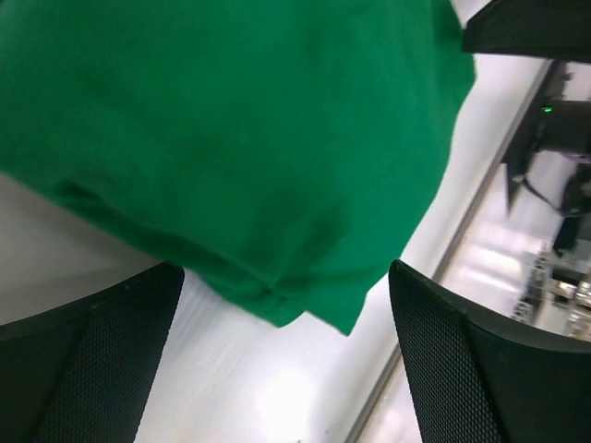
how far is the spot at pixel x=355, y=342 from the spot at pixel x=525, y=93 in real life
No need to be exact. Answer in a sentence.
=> Measured point to point, the spot at pixel x=525, y=93 and the spot at pixel x=355, y=342 are 0.36 m apart.
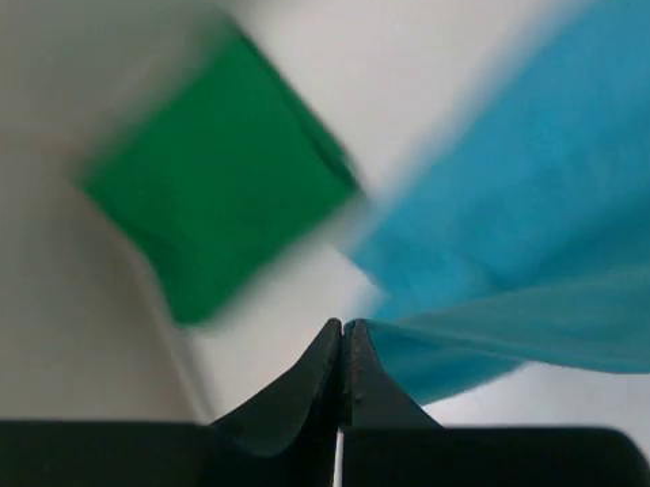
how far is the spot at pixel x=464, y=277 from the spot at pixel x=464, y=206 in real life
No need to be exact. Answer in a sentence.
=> Measured point to point, the spot at pixel x=464, y=206 and the spot at pixel x=464, y=277 are 0.05 m apart.
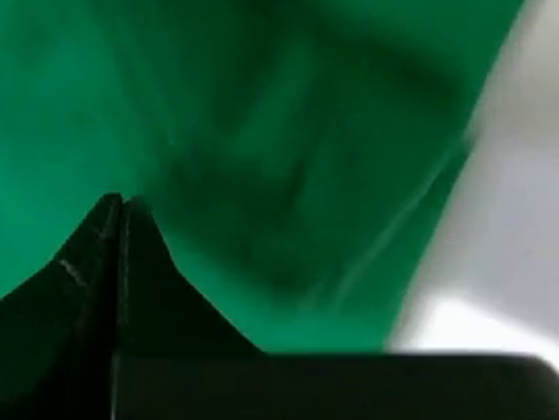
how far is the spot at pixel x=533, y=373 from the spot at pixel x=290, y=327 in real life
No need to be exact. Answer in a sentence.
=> Measured point to point, the spot at pixel x=290, y=327 and the spot at pixel x=533, y=373 are 0.13 m apart.
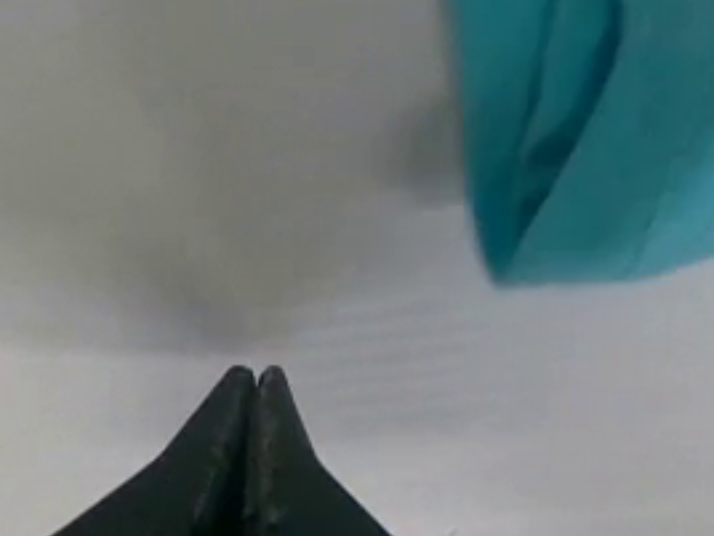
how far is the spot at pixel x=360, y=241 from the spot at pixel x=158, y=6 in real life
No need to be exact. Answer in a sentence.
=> Measured point to point, the spot at pixel x=158, y=6 and the spot at pixel x=360, y=241 are 0.04 m apart.
